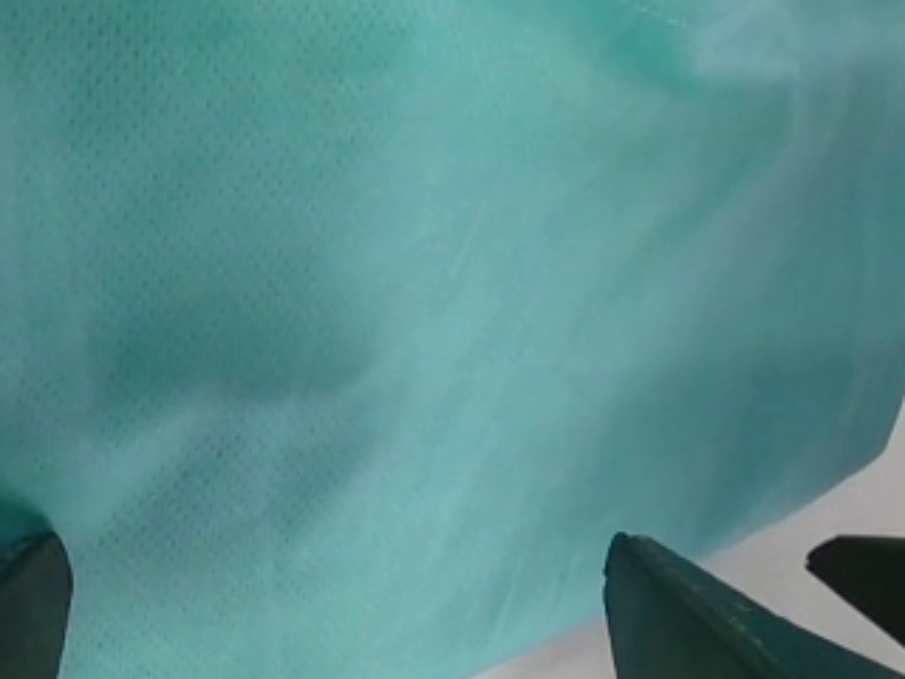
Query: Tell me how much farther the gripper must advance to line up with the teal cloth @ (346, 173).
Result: 4.4 cm
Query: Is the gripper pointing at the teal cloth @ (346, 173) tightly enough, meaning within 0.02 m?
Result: no
